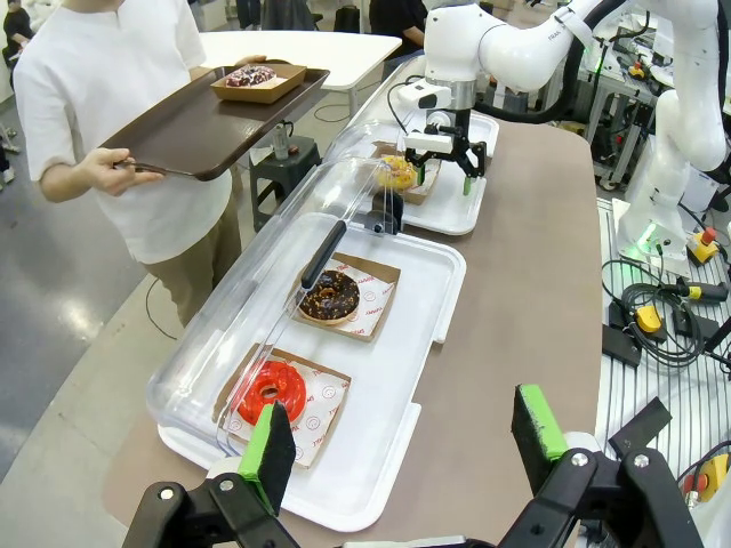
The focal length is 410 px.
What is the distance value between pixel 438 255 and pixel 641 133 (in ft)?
7.12

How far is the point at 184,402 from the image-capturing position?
13.36 inches

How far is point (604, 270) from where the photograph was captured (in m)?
0.86

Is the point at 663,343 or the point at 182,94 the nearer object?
the point at 182,94

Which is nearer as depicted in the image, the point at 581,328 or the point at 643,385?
the point at 581,328

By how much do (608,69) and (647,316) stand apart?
1.93 meters

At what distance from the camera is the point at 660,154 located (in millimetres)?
754

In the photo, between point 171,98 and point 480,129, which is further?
point 480,129

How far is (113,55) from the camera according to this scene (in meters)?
0.53

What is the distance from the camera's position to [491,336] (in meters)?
0.59

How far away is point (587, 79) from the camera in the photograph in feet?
6.10

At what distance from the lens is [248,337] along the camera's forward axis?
1.277 ft

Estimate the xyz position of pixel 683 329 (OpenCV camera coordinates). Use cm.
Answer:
(72.3, 11.3, 73.7)

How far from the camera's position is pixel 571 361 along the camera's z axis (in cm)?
55.6

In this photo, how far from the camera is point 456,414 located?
1.668ft

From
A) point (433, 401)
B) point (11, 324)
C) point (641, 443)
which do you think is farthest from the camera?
point (11, 324)

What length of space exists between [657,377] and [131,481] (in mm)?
936

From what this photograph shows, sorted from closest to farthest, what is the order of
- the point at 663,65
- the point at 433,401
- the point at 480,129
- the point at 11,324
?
the point at 433,401
the point at 480,129
the point at 11,324
the point at 663,65

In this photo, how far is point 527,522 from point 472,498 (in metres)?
0.43

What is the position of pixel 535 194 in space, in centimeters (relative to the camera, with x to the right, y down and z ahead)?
(35.6, -17.8, 80.4)

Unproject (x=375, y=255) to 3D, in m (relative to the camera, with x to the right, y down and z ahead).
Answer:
(0.016, -0.040, 0.666)

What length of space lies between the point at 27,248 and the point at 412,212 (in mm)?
2417

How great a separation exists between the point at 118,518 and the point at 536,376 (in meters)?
0.60
